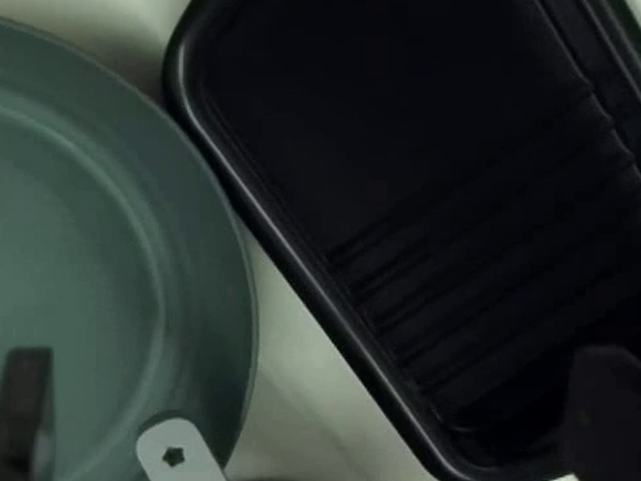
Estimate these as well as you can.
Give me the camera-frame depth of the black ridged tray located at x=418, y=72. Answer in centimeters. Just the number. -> 38
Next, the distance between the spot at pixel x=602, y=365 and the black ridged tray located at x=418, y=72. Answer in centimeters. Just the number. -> 24
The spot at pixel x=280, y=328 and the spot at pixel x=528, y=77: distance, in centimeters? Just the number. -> 14
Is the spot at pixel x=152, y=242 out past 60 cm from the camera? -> no
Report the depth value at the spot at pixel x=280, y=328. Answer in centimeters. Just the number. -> 40
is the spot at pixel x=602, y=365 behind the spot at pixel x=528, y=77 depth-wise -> no
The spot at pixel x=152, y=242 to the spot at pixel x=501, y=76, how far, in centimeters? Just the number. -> 15
